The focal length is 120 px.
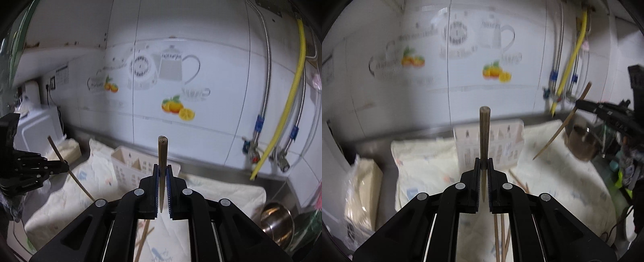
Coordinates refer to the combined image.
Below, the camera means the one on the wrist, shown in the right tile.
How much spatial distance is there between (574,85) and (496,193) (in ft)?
2.266

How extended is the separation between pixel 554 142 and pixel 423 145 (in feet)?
1.770

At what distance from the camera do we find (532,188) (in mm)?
325

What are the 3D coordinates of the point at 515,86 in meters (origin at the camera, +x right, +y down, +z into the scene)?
(0.104, -0.150, 0.395)

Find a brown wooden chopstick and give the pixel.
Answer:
(484, 136)

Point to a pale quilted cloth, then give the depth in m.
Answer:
[553, 171], 0.378 m

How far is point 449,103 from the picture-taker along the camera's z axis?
13.90 inches

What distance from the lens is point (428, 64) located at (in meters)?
0.266

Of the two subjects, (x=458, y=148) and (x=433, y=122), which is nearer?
(x=458, y=148)

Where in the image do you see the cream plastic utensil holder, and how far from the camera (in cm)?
[499,145], 30.1 cm

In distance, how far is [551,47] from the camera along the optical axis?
343 mm

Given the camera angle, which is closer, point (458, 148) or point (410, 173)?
point (458, 148)

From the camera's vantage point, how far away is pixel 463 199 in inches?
2.68

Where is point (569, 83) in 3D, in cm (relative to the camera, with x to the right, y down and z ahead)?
(38.8, -21.2, 44.2)

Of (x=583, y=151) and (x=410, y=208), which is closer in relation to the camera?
(x=410, y=208)

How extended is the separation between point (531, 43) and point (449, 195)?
455mm

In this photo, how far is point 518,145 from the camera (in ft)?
1.098

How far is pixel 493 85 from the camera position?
36.9cm

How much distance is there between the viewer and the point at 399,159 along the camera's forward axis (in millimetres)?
327

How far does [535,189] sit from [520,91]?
33.3 cm
